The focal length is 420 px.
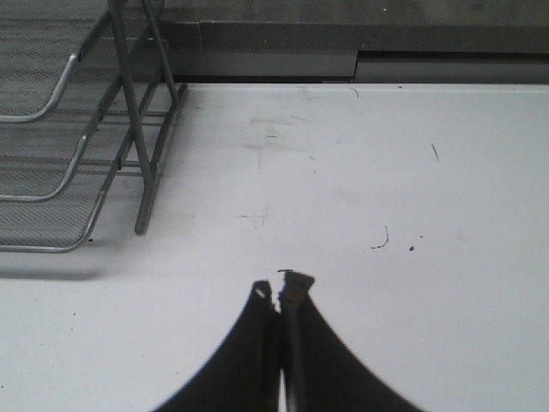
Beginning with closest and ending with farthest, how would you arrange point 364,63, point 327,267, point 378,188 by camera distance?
point 327,267, point 378,188, point 364,63

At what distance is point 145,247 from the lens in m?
0.423

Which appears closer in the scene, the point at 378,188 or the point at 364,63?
the point at 378,188

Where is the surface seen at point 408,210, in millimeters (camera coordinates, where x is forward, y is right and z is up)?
(461, 149, -16)

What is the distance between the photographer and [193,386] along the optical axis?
68 millimetres

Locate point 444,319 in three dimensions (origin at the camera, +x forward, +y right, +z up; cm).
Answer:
(37.0, 15.0, -10.7)

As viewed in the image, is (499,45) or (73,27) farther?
(499,45)

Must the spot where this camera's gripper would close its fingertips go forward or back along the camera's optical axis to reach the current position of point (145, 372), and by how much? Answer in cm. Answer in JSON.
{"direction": "forward", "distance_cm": 22.1}

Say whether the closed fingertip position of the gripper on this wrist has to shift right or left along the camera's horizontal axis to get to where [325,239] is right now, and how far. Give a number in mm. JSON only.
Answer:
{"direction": "right", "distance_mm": 52}

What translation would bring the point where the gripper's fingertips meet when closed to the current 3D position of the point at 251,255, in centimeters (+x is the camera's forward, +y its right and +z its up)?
(30.2, -2.3, -2.7)

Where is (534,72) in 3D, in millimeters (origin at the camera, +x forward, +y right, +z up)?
(632, 390, 183)

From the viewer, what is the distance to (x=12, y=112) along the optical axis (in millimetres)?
314

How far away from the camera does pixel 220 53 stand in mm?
607

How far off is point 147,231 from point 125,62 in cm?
16.6

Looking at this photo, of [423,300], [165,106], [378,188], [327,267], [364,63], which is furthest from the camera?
[364,63]

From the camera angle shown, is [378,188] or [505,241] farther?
[378,188]

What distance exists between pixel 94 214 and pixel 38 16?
21.8cm

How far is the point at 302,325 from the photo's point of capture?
0.086 m

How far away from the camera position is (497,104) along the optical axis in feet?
1.980

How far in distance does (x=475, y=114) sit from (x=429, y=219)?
0.222 meters

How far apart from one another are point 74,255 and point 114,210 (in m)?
0.064

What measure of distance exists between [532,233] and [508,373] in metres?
0.166

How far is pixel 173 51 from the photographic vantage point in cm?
60.3

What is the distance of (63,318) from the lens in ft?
1.210

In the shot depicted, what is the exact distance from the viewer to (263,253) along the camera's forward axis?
42.0 cm

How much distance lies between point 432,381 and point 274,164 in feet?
0.935

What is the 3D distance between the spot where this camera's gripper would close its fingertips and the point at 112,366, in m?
0.279
